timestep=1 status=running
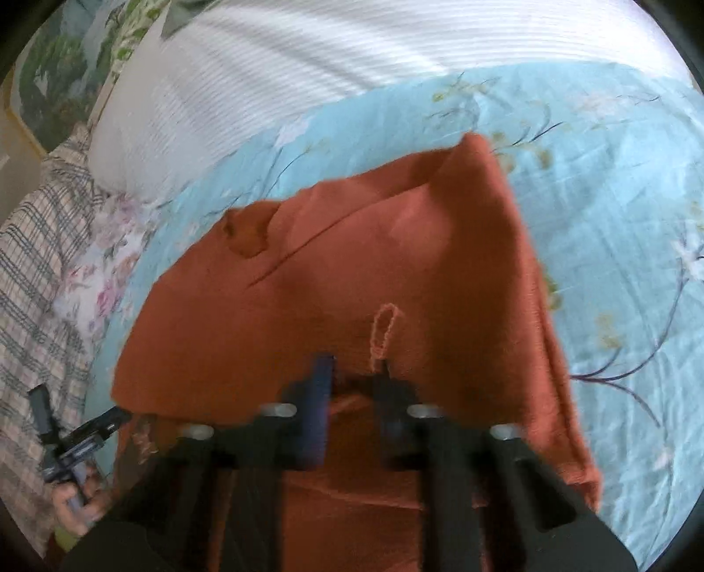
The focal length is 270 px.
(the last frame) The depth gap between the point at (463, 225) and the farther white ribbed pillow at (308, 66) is 0.139 m.
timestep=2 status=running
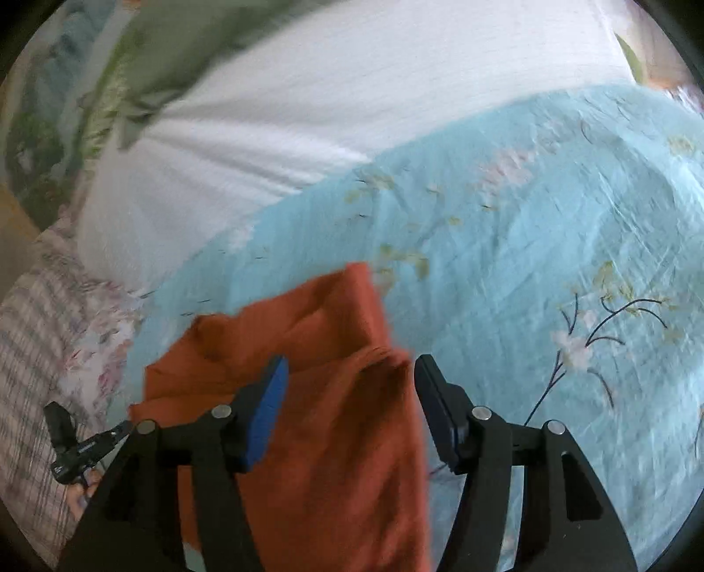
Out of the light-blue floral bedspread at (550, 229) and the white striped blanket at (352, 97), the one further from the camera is the white striped blanket.
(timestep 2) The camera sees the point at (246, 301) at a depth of 0.343 m.
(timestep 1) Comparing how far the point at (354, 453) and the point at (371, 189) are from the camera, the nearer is the point at (354, 453).
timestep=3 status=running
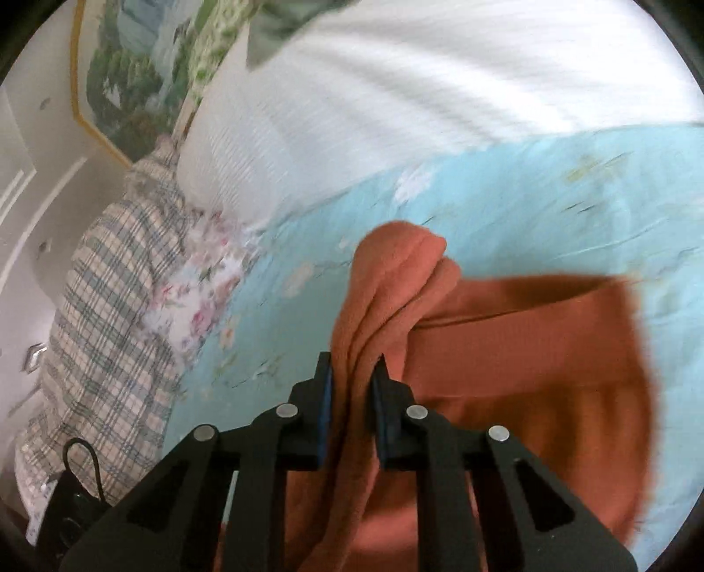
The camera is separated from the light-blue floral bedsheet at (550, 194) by 0.194 m.
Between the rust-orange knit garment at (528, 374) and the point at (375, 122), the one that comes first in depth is the rust-orange knit garment at (528, 374).
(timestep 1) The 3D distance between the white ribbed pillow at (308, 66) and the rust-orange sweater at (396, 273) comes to 0.339 m.
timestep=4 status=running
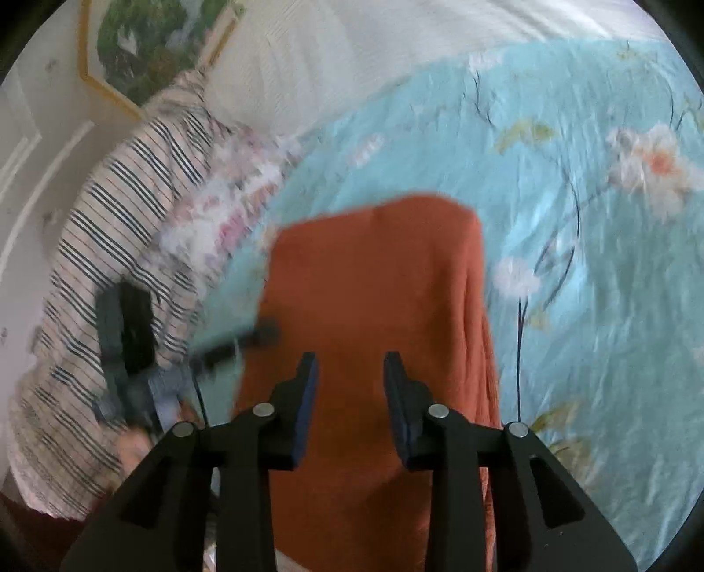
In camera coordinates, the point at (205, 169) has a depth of 0.625 m.
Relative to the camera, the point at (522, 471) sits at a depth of 0.050 m.
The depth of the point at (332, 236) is 0.246 m.
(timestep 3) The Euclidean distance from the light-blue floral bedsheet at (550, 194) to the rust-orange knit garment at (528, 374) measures 0.181 m.
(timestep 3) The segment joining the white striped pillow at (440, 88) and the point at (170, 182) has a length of 0.796 m.
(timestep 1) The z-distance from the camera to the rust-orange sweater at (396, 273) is 0.155 m.
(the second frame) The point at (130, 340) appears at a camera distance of 0.560 m.
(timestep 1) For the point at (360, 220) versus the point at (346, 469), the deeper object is the point at (360, 220).
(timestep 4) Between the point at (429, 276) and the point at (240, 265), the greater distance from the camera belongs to the point at (240, 265).
